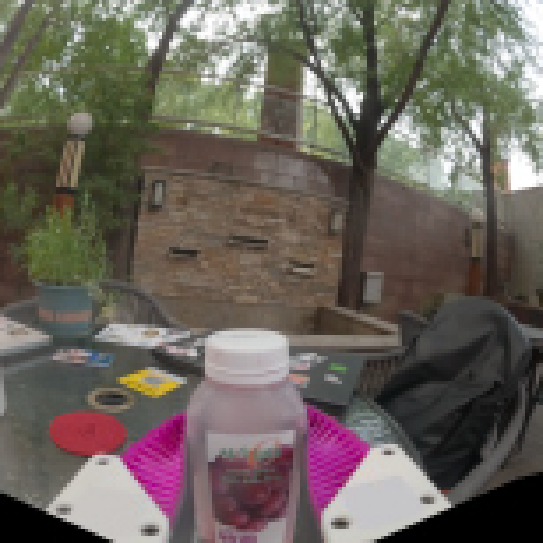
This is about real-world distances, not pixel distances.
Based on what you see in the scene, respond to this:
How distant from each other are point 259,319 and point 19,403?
126.19 inches

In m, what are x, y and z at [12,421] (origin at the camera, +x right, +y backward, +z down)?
(-0.276, -0.209, 0.159)

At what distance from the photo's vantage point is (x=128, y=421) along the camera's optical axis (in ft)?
0.972

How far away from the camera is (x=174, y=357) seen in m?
0.491

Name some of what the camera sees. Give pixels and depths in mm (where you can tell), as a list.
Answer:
- brick wall (238, 230)
- yellow card (153, 382): 417 mm
- potted plant (68, 255): 527 mm
- round glass table (26, 442)
- clear plastic bottle (245, 488)
- red coaster (89, 435): 244 mm

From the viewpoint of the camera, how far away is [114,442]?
0.246 m

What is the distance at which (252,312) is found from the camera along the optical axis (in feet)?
11.125

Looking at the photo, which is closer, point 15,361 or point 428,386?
point 15,361

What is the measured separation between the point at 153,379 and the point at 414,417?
465 millimetres

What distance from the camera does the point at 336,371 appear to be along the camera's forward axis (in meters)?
0.507

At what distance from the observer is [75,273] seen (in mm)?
532

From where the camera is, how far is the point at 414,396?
52.8 centimetres

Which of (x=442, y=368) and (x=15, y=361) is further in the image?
(x=442, y=368)

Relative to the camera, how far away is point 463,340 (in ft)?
1.656

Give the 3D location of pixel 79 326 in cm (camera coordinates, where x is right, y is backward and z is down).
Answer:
(-40.1, -54.9, 11.1)

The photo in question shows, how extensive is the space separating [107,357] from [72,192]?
7.453 ft

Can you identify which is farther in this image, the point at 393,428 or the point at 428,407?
the point at 428,407

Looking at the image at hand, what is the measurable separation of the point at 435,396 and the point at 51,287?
778mm
